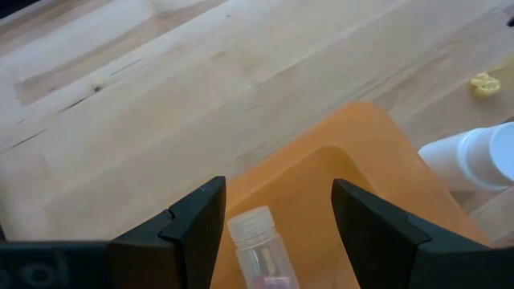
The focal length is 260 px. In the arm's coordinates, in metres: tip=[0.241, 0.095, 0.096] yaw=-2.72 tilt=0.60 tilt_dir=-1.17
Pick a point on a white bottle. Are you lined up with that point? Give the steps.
White bottle: at (468, 157)
Going straight down, the gripper lands at: (271, 202)
Gap right in the picture ≈ 0.119 m
Gap up in the picture ≈ 0.023 m
Picture right, in the arm's axes = (cos(yaw), sin(yaw)) = (cos(-2.72), sin(-2.72)) = (-0.912, -0.409)
Picture up, in the arm's axes = (-sin(yaw), cos(yaw)) = (0.409, -0.912)
Move = gap right × picture right + gap up × picture up = 0.119 × (-0.912, -0.409) + 0.023 × (0.409, -0.912) = (-0.099, -0.070) m
Goal = tip + move = (0.241, 0.095) + (-0.099, -0.070) = (0.142, 0.025) m
Length of the move = √((-0.099)² + (-0.070)²) = 0.121 m
Lined up (within 0.02 m)? 0.121 ≥ 0.02, so no
